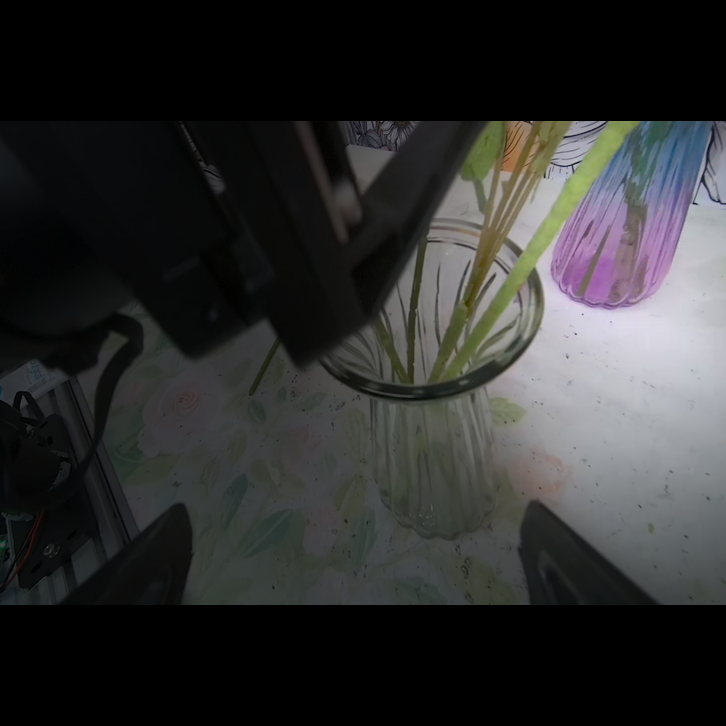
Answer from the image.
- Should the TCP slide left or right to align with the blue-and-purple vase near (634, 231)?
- The blue-and-purple vase near (634, 231)? right.
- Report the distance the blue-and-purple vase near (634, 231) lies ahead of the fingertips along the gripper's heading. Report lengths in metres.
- Approx. 0.249 m.
